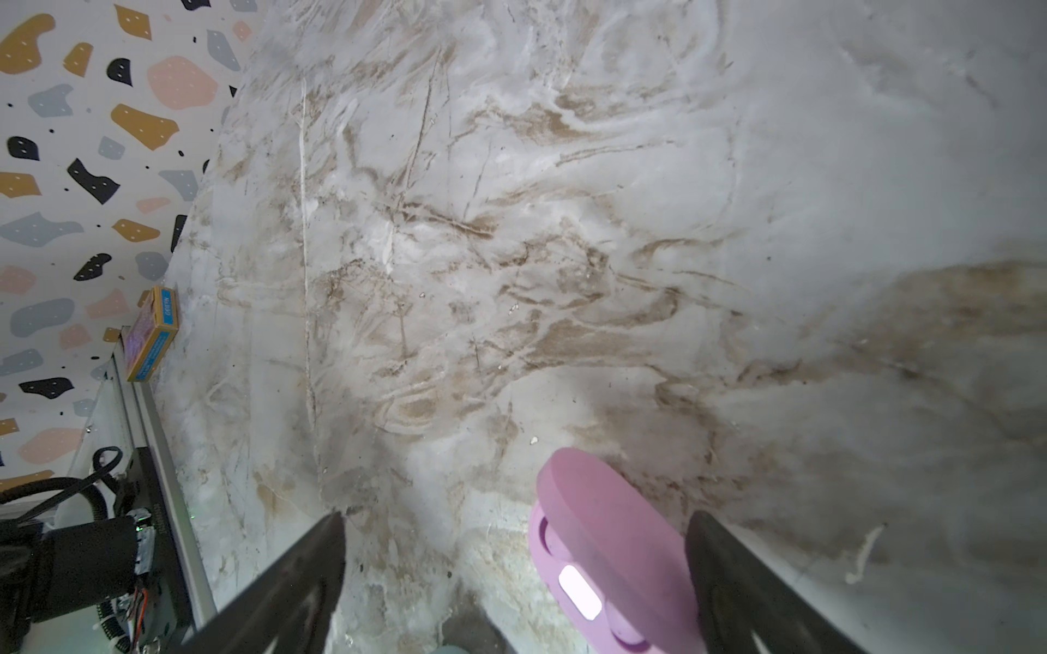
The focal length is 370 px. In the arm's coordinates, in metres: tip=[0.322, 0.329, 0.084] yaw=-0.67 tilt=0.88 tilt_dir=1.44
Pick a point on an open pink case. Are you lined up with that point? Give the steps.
Open pink case: pixel (612, 510)
Where the gripper would land if lowered straight down: (535, 521)
Gap right in the image ≈ 0.020 m
Gap up in the image ≈ 0.003 m
Image right, in the arm's axes = (cos(yaw), sin(yaw)) = (cos(-0.67), sin(-0.67)) = (0.784, -0.621)
Image up, in the arm's axes = (-sin(yaw), cos(yaw)) = (0.621, 0.784)
Move = gap right × image right + gap up × image up = 0.020 × (0.784, -0.621) + 0.003 × (0.621, 0.784) = (0.018, -0.010) m
New position = tip + move = (0.322, 0.329) + (0.018, -0.010) = (0.340, 0.319) m
Distance to move = √(0.018² + (-0.010)²) = 0.021 m
Lined up (within 0.02 m)? 0.021 ≥ 0.02, so no
